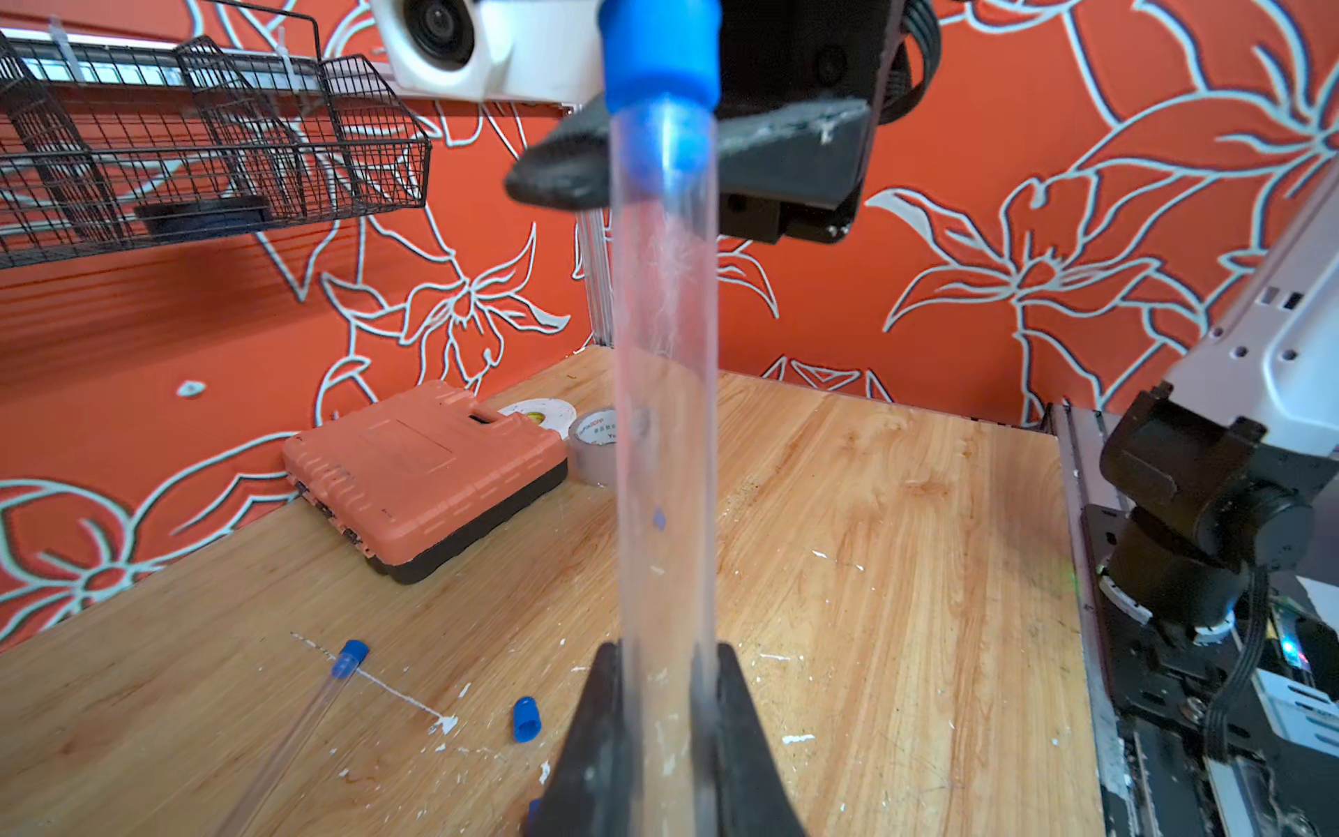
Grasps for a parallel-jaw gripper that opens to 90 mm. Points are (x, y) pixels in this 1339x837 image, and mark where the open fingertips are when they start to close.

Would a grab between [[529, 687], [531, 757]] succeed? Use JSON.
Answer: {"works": true}

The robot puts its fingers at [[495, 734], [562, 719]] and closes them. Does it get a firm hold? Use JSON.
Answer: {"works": true}

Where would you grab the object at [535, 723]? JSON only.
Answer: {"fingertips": [[500, 730], [558, 712]]}

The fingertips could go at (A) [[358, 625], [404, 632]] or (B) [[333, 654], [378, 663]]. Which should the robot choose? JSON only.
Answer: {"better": "B", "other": "misses"}

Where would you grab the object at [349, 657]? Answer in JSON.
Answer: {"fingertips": [[328, 658], [377, 668]]}

